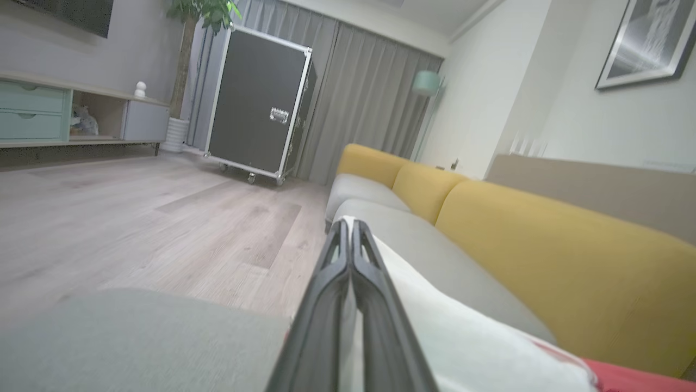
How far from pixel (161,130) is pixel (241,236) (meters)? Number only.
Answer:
1.68
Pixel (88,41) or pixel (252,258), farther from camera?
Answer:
pixel (88,41)
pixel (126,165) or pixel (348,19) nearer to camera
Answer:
pixel (126,165)
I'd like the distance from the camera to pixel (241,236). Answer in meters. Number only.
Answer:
1.44
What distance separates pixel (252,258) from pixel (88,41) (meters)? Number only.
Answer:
2.08
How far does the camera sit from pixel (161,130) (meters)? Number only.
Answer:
2.37
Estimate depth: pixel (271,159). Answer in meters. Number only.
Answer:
2.46
